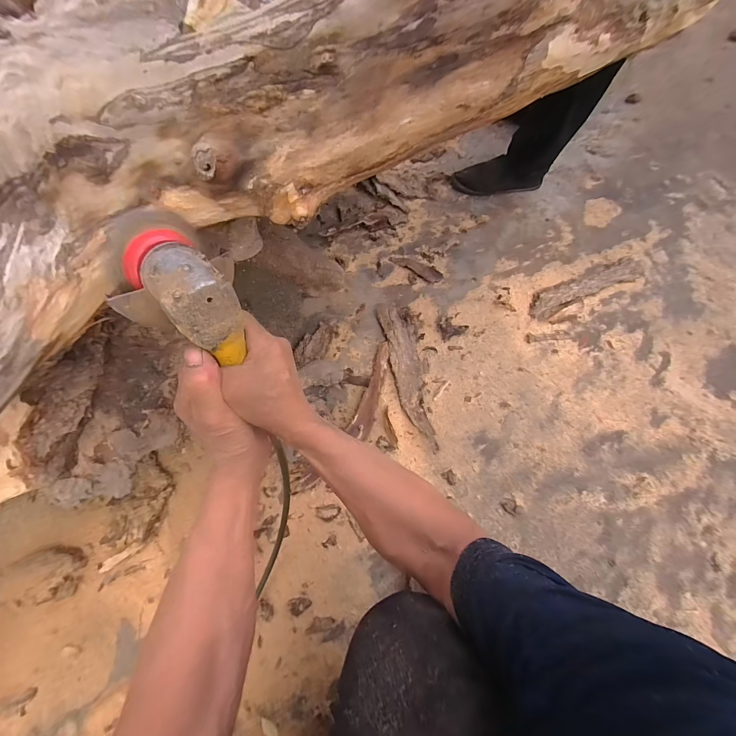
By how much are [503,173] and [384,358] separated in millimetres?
702

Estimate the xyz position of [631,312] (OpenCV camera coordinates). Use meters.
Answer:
(0.699, -0.147, 0.842)

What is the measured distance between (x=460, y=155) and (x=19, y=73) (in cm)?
112.4

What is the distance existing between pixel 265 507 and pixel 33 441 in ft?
1.34

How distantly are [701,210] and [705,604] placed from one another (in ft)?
3.46

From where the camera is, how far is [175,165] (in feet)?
0.87

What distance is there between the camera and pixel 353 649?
27.6 centimetres

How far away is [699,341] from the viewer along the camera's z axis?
81.9cm

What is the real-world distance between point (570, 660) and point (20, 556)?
97.8cm

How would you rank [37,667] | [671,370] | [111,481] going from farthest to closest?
[671,370], [37,667], [111,481]

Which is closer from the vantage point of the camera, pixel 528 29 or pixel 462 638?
pixel 528 29

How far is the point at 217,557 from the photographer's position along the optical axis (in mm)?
278

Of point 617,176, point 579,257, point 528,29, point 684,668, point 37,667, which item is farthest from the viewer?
point 617,176

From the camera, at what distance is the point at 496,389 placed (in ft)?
2.52

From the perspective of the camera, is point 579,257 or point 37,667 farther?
point 579,257

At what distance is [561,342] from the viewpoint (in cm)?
80.1

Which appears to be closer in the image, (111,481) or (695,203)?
(111,481)

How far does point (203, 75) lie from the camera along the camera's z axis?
0.24 meters

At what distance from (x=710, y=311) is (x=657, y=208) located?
350 mm

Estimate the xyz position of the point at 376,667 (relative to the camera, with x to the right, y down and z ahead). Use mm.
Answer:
(7, 238, 252)

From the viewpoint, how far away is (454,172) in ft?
3.33

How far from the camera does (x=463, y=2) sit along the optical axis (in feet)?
0.73

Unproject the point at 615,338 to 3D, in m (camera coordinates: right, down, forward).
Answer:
(0.633, -0.075, 0.814)
